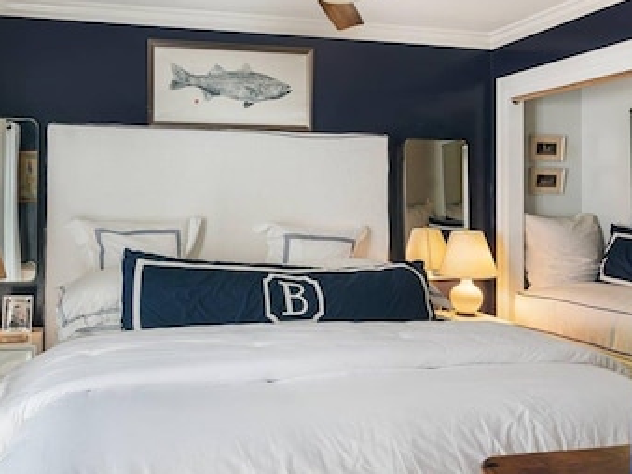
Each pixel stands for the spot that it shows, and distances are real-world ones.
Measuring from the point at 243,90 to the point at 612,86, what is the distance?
2.53m

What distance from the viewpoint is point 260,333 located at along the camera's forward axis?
2.29 metres

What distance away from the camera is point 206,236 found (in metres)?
3.36

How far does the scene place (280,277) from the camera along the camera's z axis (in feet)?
9.01

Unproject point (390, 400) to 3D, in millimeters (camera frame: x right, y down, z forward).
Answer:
(198, 452, 1724)

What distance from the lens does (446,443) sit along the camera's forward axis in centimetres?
161

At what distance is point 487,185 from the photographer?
4137 mm

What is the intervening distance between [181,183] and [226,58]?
2.63 ft

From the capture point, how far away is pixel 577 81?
346cm

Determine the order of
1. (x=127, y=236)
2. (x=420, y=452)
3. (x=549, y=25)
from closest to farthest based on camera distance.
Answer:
(x=420, y=452)
(x=127, y=236)
(x=549, y=25)

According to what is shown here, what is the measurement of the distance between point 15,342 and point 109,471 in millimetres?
1728

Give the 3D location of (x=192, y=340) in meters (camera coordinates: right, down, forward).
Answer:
(-0.45, 0.38, 2.14)

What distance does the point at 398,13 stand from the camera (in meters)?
3.52

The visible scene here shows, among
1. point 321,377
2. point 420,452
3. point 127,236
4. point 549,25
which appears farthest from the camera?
point 549,25

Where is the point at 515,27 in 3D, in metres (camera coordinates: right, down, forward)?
(1.21, -1.30, 3.81)

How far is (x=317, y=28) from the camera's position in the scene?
142 inches

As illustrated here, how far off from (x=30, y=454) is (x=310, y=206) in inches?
94.8

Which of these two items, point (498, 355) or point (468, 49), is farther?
point (468, 49)

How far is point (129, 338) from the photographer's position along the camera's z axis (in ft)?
7.13

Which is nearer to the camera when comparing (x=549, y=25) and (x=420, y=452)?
(x=420, y=452)

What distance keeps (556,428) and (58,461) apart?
4.22ft

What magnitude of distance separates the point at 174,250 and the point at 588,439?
2.10 m

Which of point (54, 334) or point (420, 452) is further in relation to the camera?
point (54, 334)
